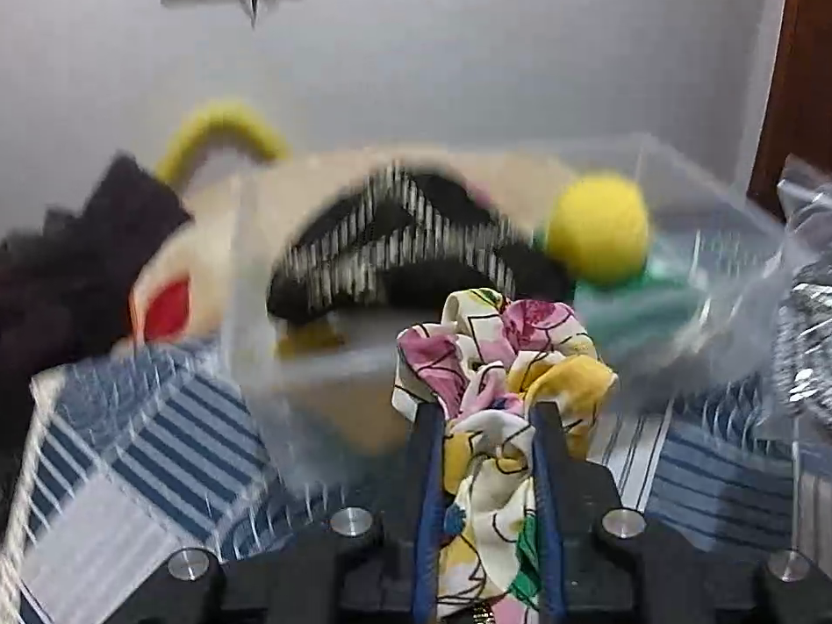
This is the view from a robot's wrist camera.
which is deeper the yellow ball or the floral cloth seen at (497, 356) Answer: The farther one is the yellow ball.
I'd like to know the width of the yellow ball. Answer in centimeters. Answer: About 4.5 centimetres across.
